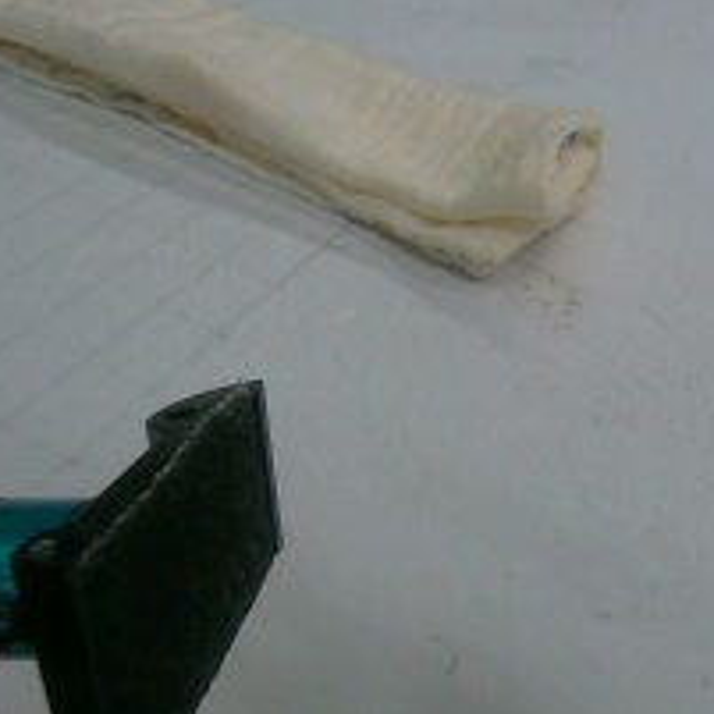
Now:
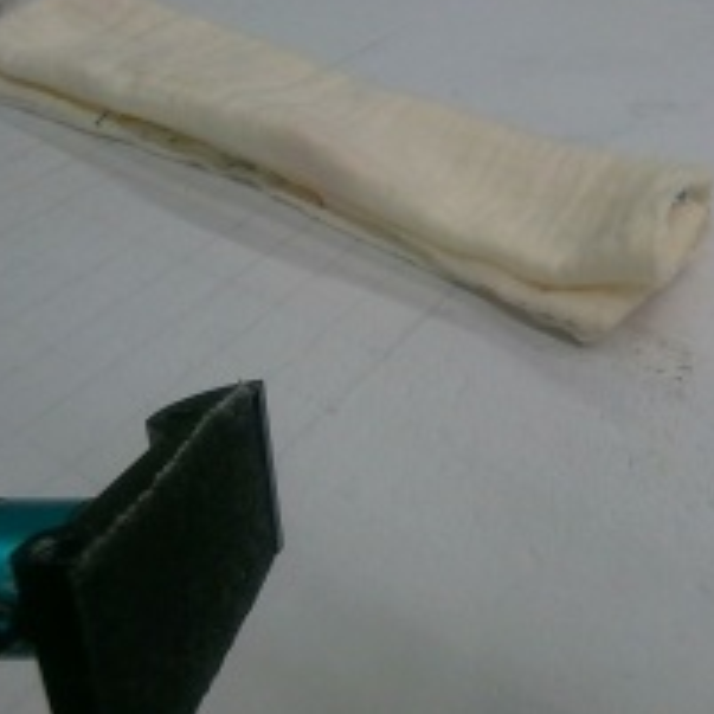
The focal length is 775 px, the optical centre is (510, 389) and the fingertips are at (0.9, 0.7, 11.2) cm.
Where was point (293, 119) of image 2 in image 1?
[184, 49]
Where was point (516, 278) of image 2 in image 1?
[411, 214]
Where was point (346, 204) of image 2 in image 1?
[239, 137]
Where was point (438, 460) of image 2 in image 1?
[330, 382]
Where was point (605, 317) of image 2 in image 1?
[496, 251]
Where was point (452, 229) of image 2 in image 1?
[347, 164]
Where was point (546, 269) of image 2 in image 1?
[439, 204]
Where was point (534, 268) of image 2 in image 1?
[428, 203]
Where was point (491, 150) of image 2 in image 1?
[389, 92]
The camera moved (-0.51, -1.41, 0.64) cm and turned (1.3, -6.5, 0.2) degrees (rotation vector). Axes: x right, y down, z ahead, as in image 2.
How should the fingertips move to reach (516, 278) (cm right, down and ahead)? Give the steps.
In image 1: (411, 214)
Lens distortion: small
Corrected for the turn = (411, 214) rotated by (-1.3, 6.5, -0.2) degrees = (499, 234)
Disparity in y = 234 - 278 = -44 px
Pixels from centre = 234 - 389 = -155 px
Depth = (focal length * move down - pixels from centre * move ahead) / disparity = (775 * (-1.41) - (-155) * 0.64) / (-44) = (-1092.75 - (-99.2)) / (-44) = -993.55 / (-44) = 22.6 cm
Right of the camera = (x - centre x) * depth / focal length = (516 - 510) * 22.6 / 775 = 0.2 cm
Down from the camera = (y - centre y) * depth / focal length = (278 - 389) * 22.6 / 775 = -3.2 cm
From the fingertips = (right, down, depth) - fingertips = (0.2, -3.2, 22.6) - (0.9, 0.7, 11.2) = (-0.7, -3.9, 11.4) cm
Between the fingers? no
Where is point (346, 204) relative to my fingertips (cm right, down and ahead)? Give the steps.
In image 1: (239, 137)
Lens distortion: small
Corrected for the turn = (239, 137) rotated by (-1.3, 6.5, -0.2) degrees = (335, 165)
Disparity in y = 165 - 204 = -39 px
Pixels from centre = 165 - 389 = -224 px
Depth = (focal length * move down - pixels from centre * move ahead) / disparity = (775 * (-1.41) - (-224) * 0.64) / (-39) = (-1092.75 - (-143.36)) / (-39) = -949.39 / (-39) = 24.3 cm
Right of the camera = (x - centre x) * depth / focal length = (346 - 510) * 24.3 / 775 = -5.1 cm
Down from the camera = (y - centre y) * depth / focal length = (204 - 389) * 24.3 / 775 = -5.8 cm
From the fingertips = (right, down, depth) - fingertips = (-5.1, -5.8, 24.3) - (0.9, 0.7, 11.2) = (-6.0, -6.5, 13.1) cm
Between the fingers? no
